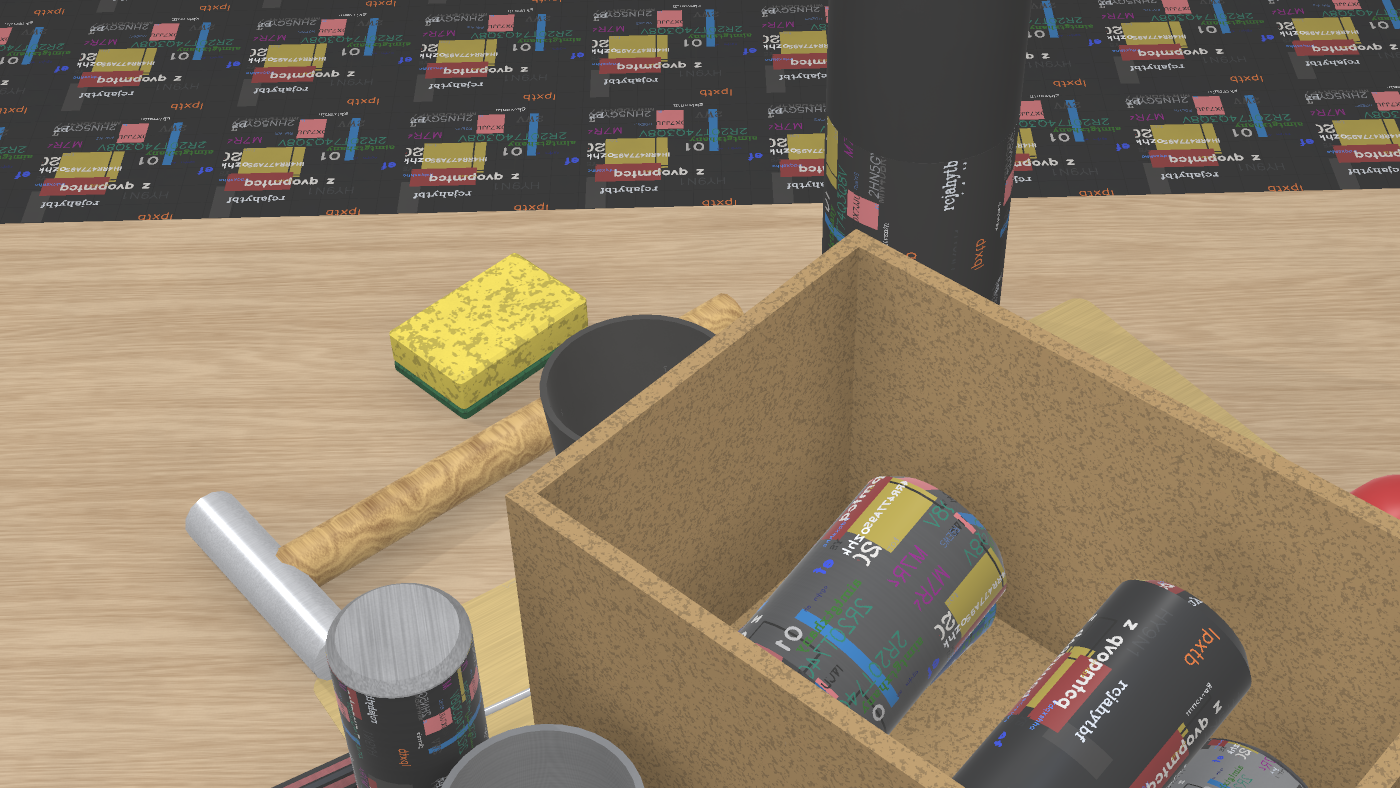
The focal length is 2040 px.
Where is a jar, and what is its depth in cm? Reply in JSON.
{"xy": [883, 598], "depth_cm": 74.0}
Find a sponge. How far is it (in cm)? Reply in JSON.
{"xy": [487, 334], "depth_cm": 101.3}
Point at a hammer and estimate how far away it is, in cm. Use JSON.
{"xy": [372, 519], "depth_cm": 92.8}
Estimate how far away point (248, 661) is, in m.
0.90
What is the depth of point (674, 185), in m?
2.51
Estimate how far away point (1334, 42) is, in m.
2.70
